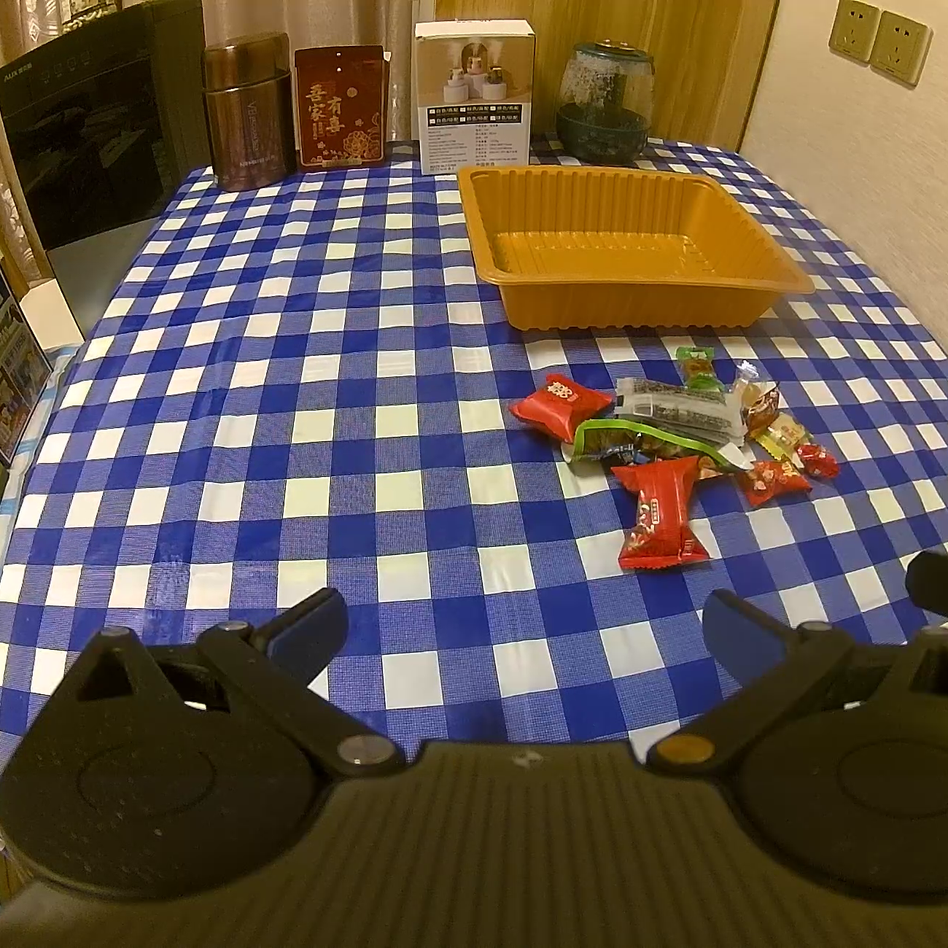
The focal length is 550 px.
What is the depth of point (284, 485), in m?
0.303
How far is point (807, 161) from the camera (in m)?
0.622
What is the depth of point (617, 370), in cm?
39.0
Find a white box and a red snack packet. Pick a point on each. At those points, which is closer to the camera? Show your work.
White box: at (473, 67), depth ≈ 48.9 cm
Red snack packet: at (659, 541), depth ≈ 28.1 cm
Depths: 28.1 < 48.9
Closer: red snack packet
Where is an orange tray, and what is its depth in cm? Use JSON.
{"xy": [574, 245], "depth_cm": 50.1}
